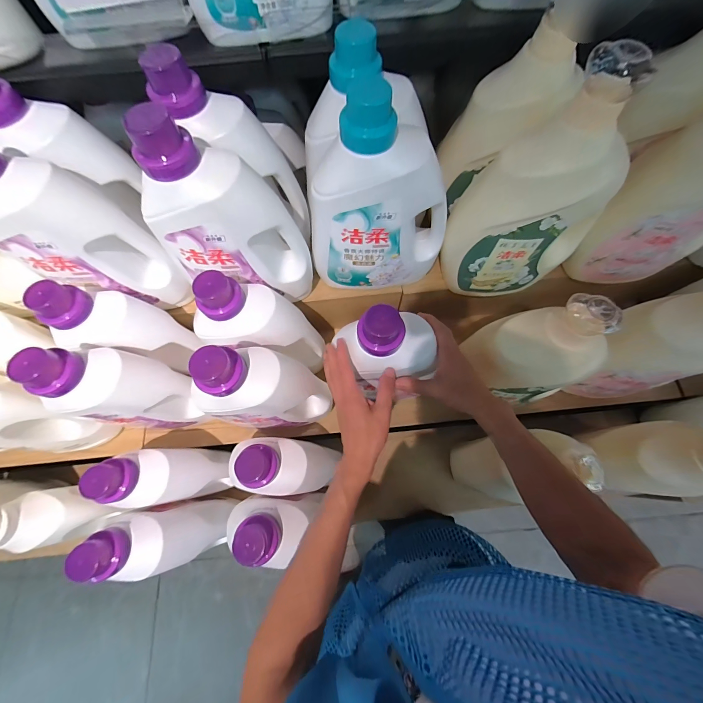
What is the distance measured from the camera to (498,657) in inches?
8.86

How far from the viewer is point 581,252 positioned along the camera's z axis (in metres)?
0.556

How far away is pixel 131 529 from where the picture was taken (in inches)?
19.36

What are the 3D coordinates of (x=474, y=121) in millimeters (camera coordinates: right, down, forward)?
(182, -342, 455)

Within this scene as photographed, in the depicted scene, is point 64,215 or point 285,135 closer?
point 64,215

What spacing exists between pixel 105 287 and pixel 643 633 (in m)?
0.730

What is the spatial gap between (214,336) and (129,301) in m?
0.142

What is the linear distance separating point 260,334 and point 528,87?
19.99 inches

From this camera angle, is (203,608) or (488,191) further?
(203,608)

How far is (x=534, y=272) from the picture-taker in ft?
1.788

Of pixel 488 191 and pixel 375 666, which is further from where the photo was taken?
pixel 488 191

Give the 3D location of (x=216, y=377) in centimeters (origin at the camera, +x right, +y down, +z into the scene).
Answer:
(-17.6, 3.5, 40.1)

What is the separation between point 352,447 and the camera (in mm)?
420

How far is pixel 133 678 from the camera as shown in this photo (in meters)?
1.249

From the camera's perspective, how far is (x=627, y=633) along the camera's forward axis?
18.4 cm

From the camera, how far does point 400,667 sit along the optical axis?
268 mm

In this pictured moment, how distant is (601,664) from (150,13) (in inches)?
30.83

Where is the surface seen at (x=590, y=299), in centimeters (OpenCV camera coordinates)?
(29.4, -6.4, 37.7)

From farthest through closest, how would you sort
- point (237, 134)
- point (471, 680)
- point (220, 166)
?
point (237, 134)
point (220, 166)
point (471, 680)

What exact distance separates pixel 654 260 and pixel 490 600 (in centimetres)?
62.4

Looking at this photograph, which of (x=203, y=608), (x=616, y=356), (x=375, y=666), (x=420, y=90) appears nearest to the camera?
(x=375, y=666)

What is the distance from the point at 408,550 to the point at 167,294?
612 mm

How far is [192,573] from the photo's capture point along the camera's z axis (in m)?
1.326
